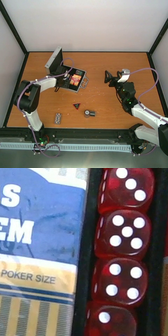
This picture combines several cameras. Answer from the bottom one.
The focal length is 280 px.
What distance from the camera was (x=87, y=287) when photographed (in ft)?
0.323

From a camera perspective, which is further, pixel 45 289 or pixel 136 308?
pixel 136 308

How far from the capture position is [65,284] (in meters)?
0.079

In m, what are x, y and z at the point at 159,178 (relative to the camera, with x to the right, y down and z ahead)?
(0.026, -0.025, 0.107)

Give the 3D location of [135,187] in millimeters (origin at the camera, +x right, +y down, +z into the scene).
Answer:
(16, -21, 100)

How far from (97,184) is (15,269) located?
4.6cm

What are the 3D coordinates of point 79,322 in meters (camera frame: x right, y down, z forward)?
(-0.002, 0.024, 0.094)

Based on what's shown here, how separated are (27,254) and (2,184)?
2.3cm

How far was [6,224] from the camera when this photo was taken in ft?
0.262

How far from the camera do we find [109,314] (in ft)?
0.306

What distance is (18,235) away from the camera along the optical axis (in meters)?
0.080

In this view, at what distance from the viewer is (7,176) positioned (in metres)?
0.083

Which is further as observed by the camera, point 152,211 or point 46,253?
point 152,211

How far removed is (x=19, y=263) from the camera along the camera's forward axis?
78 mm

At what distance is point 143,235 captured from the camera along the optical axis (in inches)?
3.87

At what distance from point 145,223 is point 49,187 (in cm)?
3.5

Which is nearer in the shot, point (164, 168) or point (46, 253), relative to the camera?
point (46, 253)

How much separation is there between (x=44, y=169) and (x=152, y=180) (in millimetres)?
37

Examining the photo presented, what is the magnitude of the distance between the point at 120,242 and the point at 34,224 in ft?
0.101

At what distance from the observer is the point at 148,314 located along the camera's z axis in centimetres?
9.7

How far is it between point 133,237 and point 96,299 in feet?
0.078
